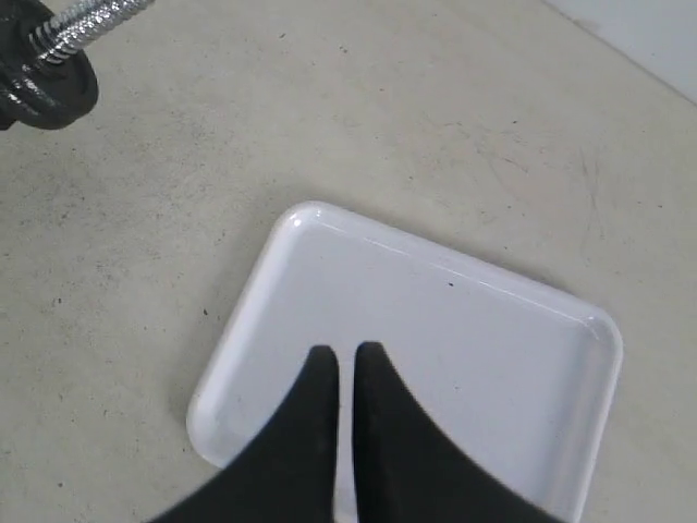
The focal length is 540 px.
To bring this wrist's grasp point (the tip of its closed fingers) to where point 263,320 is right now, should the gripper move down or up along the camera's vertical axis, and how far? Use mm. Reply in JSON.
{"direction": "down", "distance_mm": 27}

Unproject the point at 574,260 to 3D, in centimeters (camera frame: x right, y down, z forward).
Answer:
(16.6, 1.6, 39.4)

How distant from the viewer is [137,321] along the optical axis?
0.39 metres

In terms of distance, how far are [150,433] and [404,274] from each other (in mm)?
207

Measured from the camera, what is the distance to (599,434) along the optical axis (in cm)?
35.5

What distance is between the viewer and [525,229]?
40.1 centimetres

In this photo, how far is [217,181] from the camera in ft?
1.37

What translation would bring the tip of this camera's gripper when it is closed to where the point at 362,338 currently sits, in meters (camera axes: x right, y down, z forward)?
(0.012, 0.038, 0.261)

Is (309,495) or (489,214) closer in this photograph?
(309,495)

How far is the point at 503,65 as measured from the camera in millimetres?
441

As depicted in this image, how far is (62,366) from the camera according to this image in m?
0.38

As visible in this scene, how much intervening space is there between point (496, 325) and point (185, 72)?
0.32 meters

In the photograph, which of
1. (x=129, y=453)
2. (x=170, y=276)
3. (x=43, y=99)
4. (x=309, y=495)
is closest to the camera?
(x=309, y=495)

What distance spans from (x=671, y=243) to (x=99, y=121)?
1.472 ft

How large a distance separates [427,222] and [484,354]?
4.07 inches

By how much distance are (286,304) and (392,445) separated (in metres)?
0.32

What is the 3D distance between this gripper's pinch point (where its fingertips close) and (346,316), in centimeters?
26.7

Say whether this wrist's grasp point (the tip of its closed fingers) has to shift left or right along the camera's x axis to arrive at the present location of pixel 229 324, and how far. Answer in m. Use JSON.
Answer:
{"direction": "left", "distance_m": 0.084}

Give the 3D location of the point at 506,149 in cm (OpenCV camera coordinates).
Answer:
(12.5, -7.0, 42.0)

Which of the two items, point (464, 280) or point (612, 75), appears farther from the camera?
point (612, 75)

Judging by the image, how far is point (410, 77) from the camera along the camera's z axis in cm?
44.0

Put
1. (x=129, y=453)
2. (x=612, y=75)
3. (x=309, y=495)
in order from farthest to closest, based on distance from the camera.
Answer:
(x=612, y=75) → (x=129, y=453) → (x=309, y=495)

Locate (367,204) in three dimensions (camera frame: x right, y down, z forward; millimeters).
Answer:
(16, -27, 409)

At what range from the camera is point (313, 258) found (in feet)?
1.30

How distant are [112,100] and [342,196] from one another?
0.674 feet

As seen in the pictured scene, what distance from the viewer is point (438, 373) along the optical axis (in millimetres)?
374

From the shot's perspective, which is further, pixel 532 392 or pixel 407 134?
pixel 407 134
